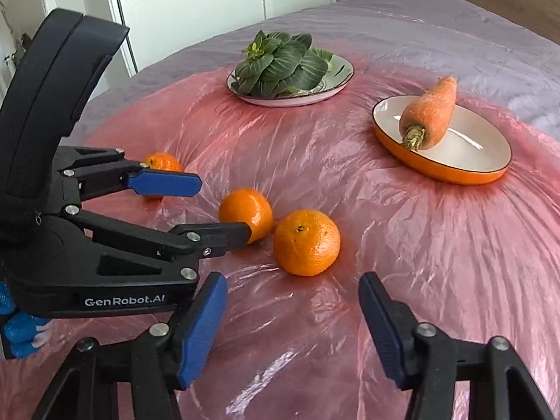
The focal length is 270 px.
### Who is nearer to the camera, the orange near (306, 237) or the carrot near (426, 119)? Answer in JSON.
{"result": "orange"}

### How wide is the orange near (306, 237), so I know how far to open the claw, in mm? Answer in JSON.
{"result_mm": 42}

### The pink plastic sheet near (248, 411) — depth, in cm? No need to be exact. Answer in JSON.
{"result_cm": 11}

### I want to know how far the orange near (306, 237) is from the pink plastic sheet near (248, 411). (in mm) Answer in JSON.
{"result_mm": 109}

